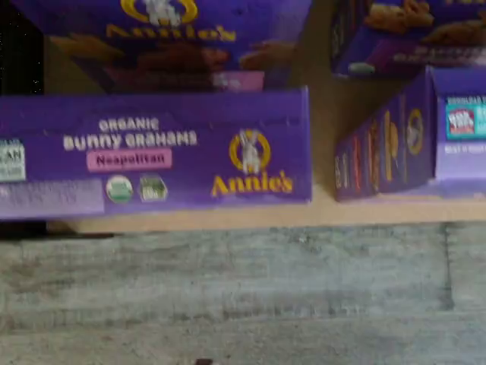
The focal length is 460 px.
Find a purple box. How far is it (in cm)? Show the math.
Location: (83, 155)
Edges: (153, 95), (156, 211)
Apparent size = √((156 − 153)² + (211 − 95)²) = 116 px
Actual size ≈ 4.4 cm
Distance = focal length × actual size / apparent size = 460 × 4.4 / 116 = 17.4 cm
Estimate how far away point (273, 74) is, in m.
0.30
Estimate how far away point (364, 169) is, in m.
0.28
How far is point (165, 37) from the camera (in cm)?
24.0
